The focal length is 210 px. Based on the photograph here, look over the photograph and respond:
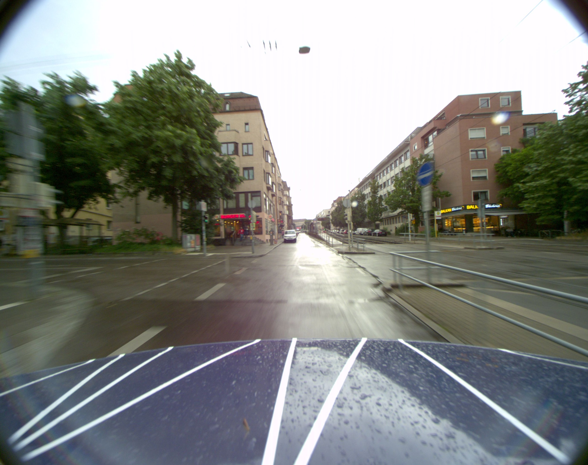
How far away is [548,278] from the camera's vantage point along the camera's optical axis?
615cm

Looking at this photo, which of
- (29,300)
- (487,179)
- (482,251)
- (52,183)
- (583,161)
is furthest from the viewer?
(487,179)

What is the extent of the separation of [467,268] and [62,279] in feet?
52.8

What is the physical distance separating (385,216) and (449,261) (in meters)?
47.5

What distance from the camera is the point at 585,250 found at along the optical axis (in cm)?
1194

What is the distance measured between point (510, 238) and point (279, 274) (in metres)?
26.7

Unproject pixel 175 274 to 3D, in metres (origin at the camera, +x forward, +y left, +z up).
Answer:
(8.49, 4.94, -1.64)

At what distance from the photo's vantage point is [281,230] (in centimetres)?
4761

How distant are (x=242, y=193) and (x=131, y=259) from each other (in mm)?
16071

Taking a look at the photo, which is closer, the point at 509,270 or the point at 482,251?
the point at 509,270

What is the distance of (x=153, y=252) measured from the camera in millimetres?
14963

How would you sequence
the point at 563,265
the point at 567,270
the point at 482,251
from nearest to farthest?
the point at 567,270 < the point at 563,265 < the point at 482,251

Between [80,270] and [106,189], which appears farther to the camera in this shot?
[106,189]

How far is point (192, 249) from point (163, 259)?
3497 millimetres

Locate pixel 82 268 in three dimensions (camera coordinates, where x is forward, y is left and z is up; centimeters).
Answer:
(1075, 1108, -174)

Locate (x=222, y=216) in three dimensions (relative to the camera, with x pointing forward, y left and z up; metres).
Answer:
(26.97, 9.52, 2.37)

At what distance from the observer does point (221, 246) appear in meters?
24.3

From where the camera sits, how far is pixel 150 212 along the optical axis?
24.6 meters

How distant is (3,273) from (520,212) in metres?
42.0

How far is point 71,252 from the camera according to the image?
16663 mm

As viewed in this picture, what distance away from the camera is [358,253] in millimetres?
13207

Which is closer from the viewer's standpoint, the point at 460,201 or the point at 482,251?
the point at 482,251

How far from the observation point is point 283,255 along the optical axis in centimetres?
1432
